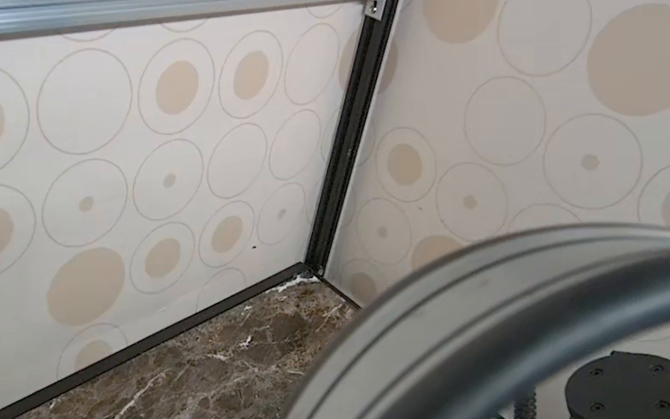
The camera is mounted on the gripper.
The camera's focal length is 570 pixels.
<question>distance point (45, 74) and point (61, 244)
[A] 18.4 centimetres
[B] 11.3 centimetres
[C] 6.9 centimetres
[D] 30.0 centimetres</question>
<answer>A</answer>
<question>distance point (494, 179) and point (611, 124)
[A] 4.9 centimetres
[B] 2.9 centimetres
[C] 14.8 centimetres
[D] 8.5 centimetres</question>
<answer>C</answer>
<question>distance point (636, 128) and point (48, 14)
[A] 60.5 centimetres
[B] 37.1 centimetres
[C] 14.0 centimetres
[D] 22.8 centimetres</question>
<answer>A</answer>
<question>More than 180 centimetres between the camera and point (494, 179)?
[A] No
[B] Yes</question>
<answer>A</answer>
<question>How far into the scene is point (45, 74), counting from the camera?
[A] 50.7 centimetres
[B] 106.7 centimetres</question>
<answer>A</answer>
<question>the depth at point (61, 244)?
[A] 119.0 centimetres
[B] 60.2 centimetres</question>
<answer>B</answer>
